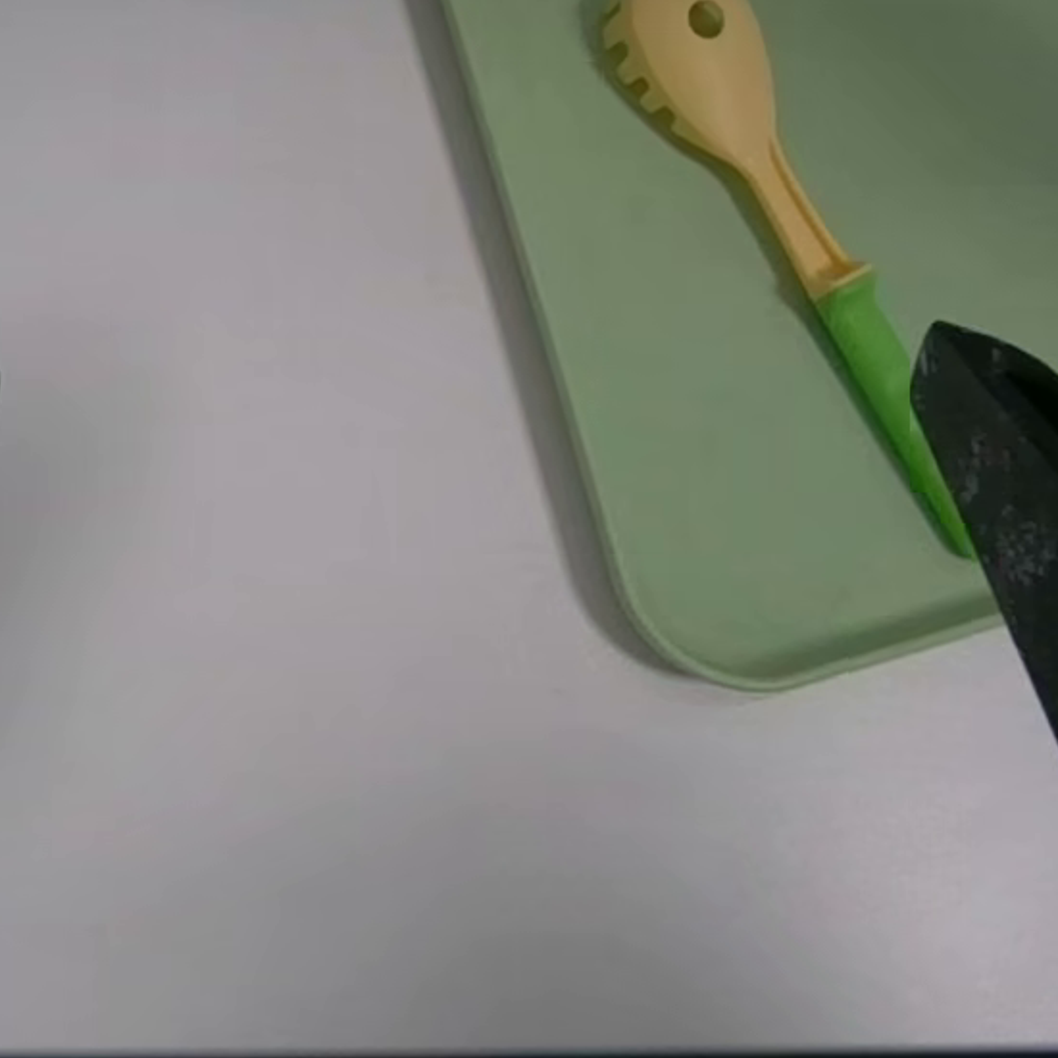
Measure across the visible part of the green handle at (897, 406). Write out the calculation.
Real size ~ 7.4 cm
Edges: (841, 285), (966, 555)
Size in pixels = sqrt((966 - 841)**2 + (555 - 285)**2) = 298 px
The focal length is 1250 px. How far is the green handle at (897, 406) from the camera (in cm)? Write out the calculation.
Depth = focal length * real size / size in pixels = 1250 * 7.4 / 298 = 31.0 cm
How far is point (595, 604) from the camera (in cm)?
29.9
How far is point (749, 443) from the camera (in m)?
0.310
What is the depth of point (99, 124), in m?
0.312
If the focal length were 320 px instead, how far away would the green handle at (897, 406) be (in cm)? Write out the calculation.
Depth = focal length * real size / size in pixels = 320 * 7.4 / 298 = 7.9 cm
